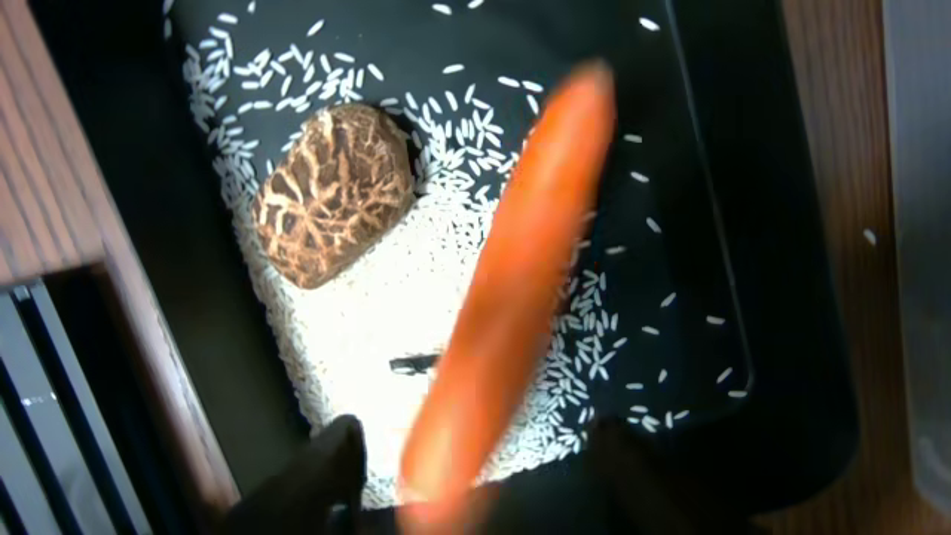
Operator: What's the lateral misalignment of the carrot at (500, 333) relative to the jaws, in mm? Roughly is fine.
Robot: right 7 millimeters
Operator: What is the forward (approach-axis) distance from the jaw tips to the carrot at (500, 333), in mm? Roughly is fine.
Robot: 55 millimeters
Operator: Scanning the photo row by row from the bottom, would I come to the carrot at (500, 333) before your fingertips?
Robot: no
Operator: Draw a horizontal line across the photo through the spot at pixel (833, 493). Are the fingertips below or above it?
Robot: above
